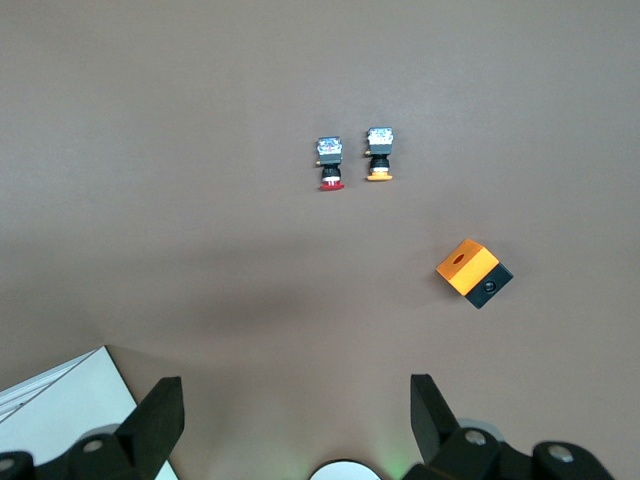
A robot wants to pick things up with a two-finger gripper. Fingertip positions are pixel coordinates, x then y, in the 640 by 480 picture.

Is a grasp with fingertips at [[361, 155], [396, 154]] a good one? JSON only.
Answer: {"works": true}

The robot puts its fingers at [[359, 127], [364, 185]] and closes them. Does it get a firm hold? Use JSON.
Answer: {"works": false, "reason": "slips"}

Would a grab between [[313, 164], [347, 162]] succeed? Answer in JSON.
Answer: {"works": true}

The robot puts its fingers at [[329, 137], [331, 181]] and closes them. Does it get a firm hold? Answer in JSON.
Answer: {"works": false, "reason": "finger_hits_object"}

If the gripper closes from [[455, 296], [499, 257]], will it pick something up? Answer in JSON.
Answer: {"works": true}

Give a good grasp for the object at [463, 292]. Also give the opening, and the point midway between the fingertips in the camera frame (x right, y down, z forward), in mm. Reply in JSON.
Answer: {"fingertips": [[450, 291], [492, 251]], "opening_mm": 87, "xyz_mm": [228, 46, 590]}

